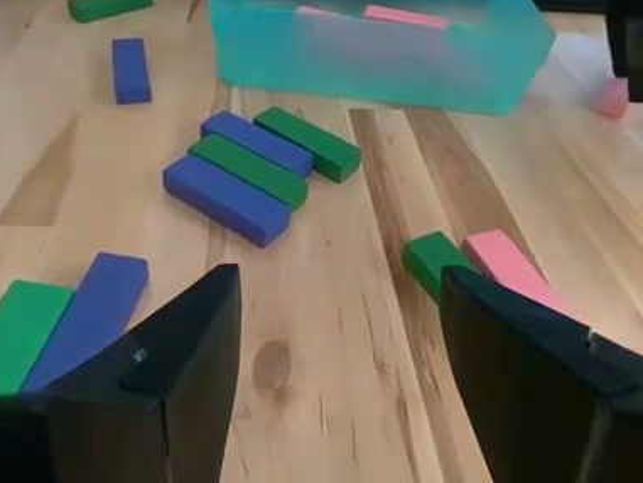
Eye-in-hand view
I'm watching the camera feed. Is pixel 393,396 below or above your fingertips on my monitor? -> Below
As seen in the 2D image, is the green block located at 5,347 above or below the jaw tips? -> Below
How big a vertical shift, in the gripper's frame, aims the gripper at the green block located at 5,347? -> Down: 3.2 inches
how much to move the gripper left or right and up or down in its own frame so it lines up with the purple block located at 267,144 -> Left: 1.3 inches, down: 1.5 inches
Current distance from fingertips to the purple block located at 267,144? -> Around 9.6 inches
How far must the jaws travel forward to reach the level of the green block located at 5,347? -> Around 3.6 inches
